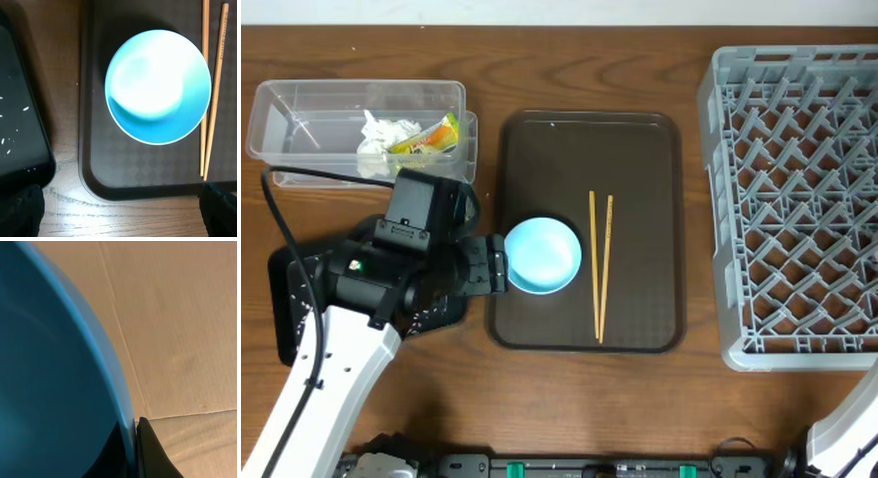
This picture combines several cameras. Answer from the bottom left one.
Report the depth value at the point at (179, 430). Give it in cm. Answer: 36.5
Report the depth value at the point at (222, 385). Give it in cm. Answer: 32.0
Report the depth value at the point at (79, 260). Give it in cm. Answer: 34.5
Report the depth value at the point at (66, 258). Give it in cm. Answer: 35.1
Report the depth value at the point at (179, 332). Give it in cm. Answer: 32.2
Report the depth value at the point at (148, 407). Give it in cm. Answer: 37.4
